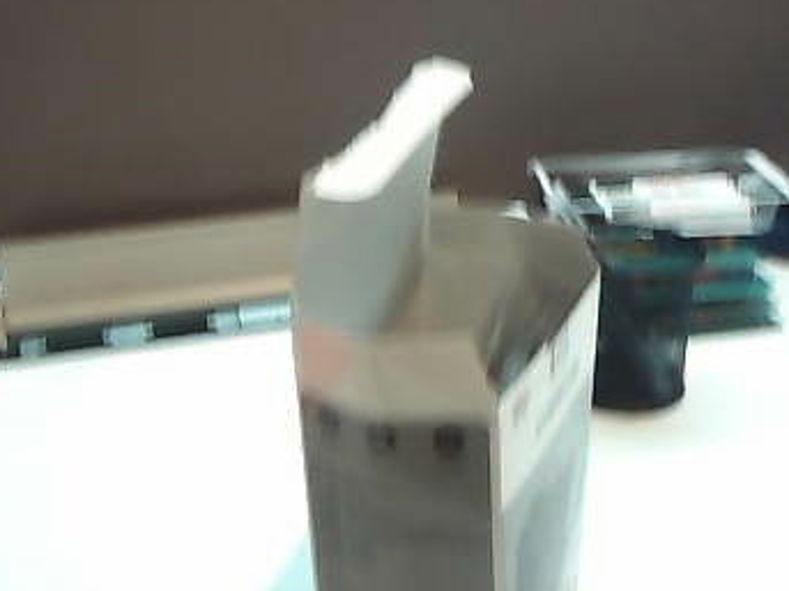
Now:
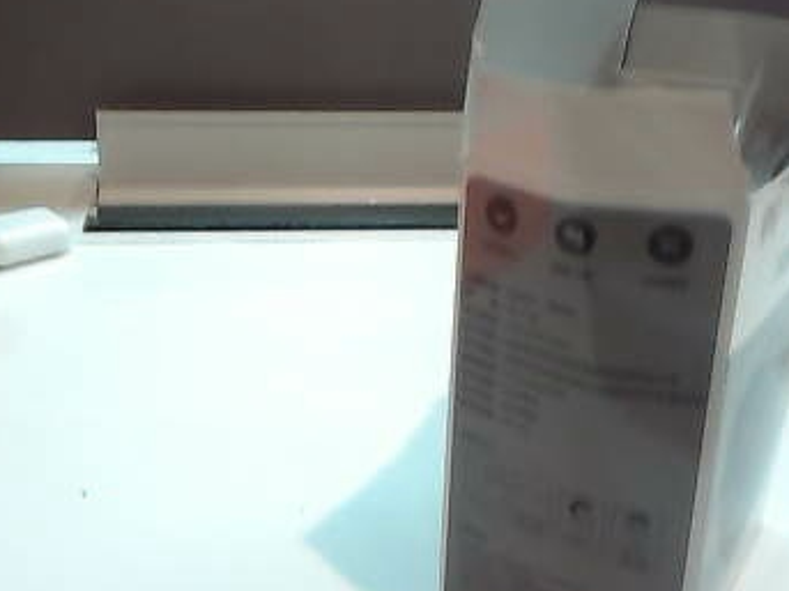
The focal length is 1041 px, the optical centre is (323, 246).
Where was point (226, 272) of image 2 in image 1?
[129, 391]
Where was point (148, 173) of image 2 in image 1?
[48, 292]
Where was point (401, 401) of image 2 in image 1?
[288, 506]
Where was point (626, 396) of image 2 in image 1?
[435, 545]
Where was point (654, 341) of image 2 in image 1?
[448, 507]
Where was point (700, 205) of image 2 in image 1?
[464, 416]
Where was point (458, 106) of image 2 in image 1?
hidden
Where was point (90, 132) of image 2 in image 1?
out of view
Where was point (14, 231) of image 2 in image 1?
out of view
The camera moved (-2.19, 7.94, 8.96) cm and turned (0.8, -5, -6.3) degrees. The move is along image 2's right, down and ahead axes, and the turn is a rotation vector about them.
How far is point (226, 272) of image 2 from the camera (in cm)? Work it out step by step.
Match in image 1: (129, 391)
Lens distortion: small
Corrected for the turn = (129, 391) rotated by (-0.8, 5, 6.3) degrees = (206, 387)
Shift in y = 387 - 272 = 115 px
Pixels from centre = 387 - 246 = 141 px
Depth = (focal length × move down - pixels from centre × move ahead) / shift = (1041 × 7.94 - 141 × 8.96) / 115 = (8265.54 - 1263.36) / 115 = 7002.18 / 115 = 60.9 cm
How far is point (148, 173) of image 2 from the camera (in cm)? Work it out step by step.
Match in image 1: (48, 292)
Lens distortion: small
Corrected for the turn = (48, 292) rotated by (-0.8, 5, 6.3) degrees = (139, 281)
Shift in y = 281 - 173 = 108 px
Pixels from centre = 281 - 246 = 35 px
Depth = (focal length × move down - pixels from centre × move ahead) / shift = (1041 × 7.94 - 35 × 8.96) / 108 = (8265.54 - 313.6) / 108 = 7951.94 / 108 = 73.6 cm
